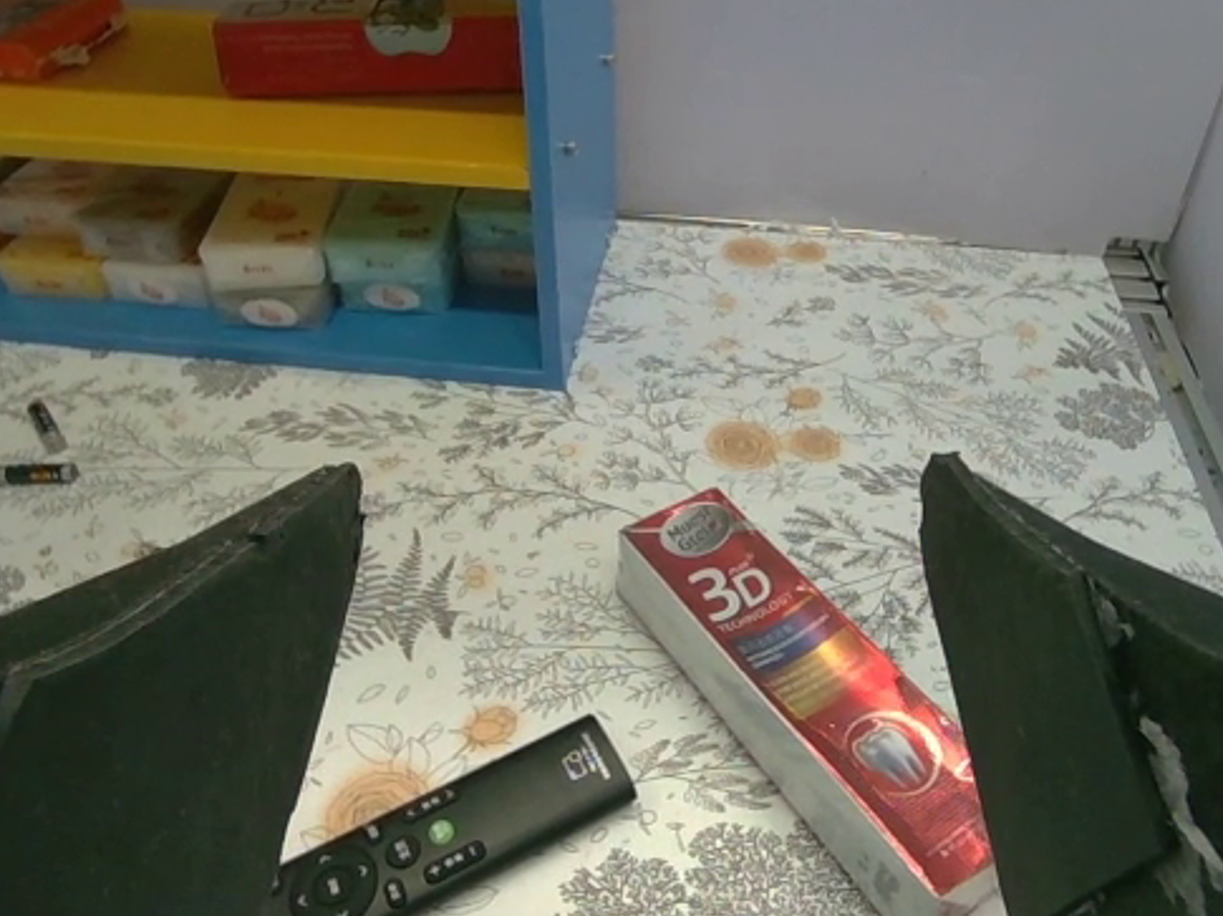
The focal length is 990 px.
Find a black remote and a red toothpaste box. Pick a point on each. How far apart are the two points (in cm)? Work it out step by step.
Black remote: at (349, 889), depth ≈ 34.4 cm
Red toothpaste box: at (858, 750), depth ≈ 36.0 cm
Gap in the image plane ≈ 18.6 cm
Depth gap = 36.0 - 34.4 = 1.6 cm
Distance = √(gap in the image plane² + depth gap²) = √(18.6² + 1.6²) = 18.7 cm
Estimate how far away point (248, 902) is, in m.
0.108
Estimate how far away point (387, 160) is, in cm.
50.6
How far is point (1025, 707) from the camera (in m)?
0.108
